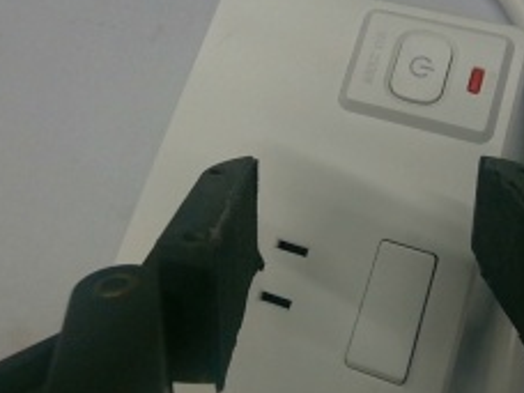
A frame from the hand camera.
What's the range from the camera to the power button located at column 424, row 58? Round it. 12cm.
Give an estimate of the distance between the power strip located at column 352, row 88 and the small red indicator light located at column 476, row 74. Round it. 3cm.
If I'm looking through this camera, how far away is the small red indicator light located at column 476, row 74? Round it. 12cm.
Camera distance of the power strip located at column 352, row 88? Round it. 13cm.
